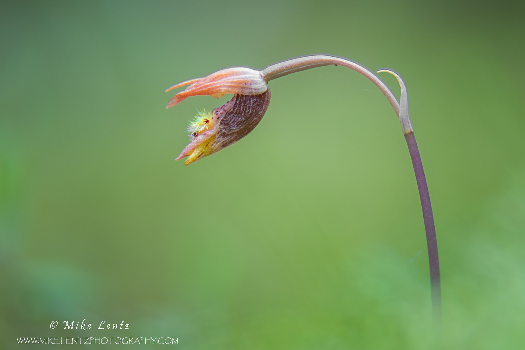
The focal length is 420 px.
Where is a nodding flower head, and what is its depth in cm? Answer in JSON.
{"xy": [225, 114], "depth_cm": 8.4}
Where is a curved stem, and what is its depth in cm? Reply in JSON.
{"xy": [408, 134], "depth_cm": 7.1}
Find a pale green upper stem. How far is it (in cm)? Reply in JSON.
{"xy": [349, 64], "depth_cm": 7.3}
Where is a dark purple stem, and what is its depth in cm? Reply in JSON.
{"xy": [428, 224], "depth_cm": 6.9}
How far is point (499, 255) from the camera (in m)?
0.061
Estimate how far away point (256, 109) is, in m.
0.084
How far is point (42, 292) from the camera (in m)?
0.099
